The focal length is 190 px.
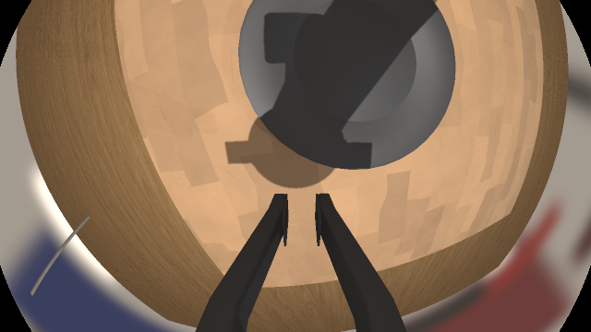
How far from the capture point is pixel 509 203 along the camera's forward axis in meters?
0.28

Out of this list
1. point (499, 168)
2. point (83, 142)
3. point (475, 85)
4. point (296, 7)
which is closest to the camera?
point (296, 7)

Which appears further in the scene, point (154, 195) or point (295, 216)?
point (154, 195)

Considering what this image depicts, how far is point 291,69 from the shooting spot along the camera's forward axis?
17.2cm

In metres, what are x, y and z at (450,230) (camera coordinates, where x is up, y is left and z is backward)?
(-0.133, -0.322, -0.298)

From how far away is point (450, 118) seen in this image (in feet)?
0.64

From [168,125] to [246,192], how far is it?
0.432ft

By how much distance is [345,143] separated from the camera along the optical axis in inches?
7.92

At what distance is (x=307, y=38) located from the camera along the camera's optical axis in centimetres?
15.9

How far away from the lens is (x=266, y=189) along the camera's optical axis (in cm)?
24.1

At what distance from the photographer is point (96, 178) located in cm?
117.9

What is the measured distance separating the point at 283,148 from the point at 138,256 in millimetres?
2752

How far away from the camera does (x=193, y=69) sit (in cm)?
17.2

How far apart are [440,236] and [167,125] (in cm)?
50.7

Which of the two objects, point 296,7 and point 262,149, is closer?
point 296,7

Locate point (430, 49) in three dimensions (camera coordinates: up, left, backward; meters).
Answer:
(0.129, -0.149, -0.150)

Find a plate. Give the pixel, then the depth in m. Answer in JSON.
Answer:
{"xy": [348, 76], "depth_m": 0.176}

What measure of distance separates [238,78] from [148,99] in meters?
0.12
